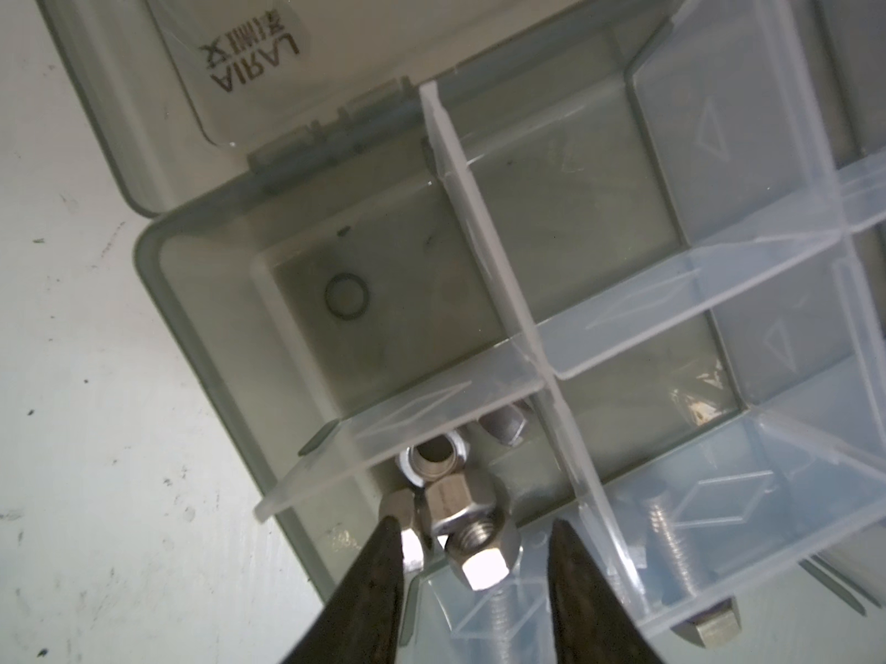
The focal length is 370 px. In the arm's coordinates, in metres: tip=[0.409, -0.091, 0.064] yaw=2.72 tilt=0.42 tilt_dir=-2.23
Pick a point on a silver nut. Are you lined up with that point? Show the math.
Silver nut: pixel (483, 547)
Spot straight below the gripper: (469, 489)
Gap right in the image: about 0.004 m
Gap up in the image: about -0.017 m
Image right, in the arm's axes = (cos(yaw), sin(yaw)) = (cos(2.72), sin(2.72)) = (-0.912, 0.409)
Image up, in the arm's axes = (-sin(yaw), cos(yaw)) = (-0.409, -0.912)
Move = gap right * image right + gap up * image up = 0.004 * (-0.912, 0.409) + (-0.017) * (-0.409, -0.912) = (0.003, 0.017) m
Target = tip + move = (0.409, -0.091) + (0.003, 0.017) = (0.412, -0.074) m
Length of the move = sqrt(0.003^2 + 0.017^2) = 0.017 m
Lined up (within 0.02 m)? 0.017 < 0.02, so yes
